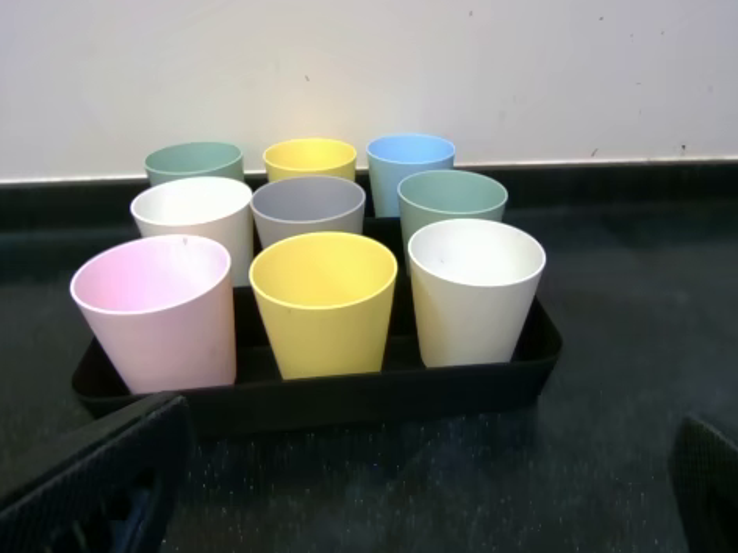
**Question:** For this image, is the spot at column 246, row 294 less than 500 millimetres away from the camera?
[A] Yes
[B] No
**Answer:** A

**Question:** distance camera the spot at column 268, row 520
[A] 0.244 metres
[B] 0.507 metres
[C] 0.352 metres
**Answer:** A

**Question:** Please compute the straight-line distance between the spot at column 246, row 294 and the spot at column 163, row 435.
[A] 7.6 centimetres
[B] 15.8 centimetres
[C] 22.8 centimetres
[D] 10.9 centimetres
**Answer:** C

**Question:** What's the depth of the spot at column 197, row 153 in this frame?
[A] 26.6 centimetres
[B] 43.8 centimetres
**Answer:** B

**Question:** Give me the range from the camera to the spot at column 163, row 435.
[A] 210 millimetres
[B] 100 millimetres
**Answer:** B

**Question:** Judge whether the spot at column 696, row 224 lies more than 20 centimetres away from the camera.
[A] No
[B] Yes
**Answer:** B

